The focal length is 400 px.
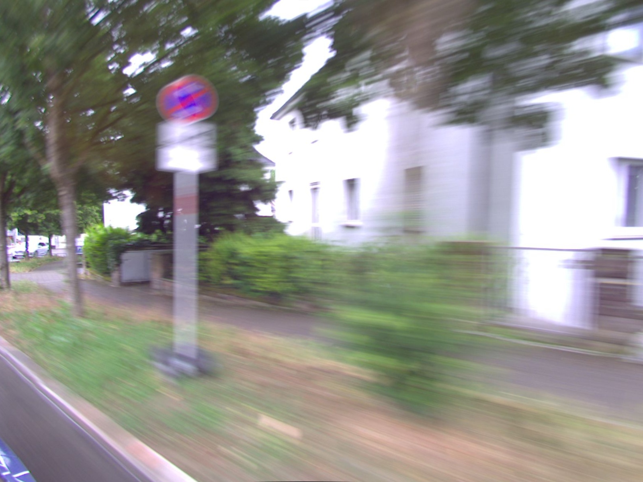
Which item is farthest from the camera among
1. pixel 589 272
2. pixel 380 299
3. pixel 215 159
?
pixel 215 159

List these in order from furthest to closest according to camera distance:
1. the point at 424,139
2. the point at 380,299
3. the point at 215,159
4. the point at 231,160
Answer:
the point at 231,160
the point at 215,159
the point at 380,299
the point at 424,139

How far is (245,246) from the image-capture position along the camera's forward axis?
9502mm

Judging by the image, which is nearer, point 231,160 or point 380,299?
point 380,299

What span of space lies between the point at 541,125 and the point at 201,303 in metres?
7.95

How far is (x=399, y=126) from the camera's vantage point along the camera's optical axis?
287 centimetres

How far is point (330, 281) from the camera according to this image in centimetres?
784

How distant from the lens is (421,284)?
258 inches

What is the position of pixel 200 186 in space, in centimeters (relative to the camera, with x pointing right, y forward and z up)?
(-312, 1019, 135)

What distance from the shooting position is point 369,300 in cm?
739

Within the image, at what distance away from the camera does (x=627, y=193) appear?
772 centimetres

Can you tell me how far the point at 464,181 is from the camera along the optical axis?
24.9ft

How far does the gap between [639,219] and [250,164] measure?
9332 mm

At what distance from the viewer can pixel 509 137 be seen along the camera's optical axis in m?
6.60

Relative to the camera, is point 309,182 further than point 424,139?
Yes

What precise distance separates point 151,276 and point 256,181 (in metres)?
6.12

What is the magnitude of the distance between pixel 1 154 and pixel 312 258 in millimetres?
6407

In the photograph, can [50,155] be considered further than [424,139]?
Yes

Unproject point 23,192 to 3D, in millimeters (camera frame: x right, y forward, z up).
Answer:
(-8748, 11435, 1394)

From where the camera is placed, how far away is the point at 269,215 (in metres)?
12.8

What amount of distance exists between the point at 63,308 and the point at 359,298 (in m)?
6.19

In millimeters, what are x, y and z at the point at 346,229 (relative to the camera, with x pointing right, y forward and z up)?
(765, 12530, 360)

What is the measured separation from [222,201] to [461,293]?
680cm
